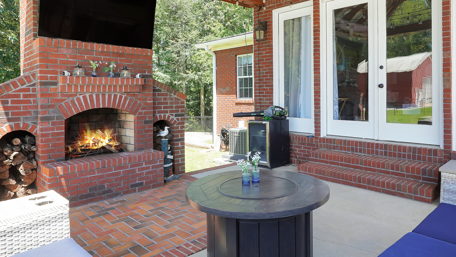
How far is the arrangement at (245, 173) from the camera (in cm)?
261.3
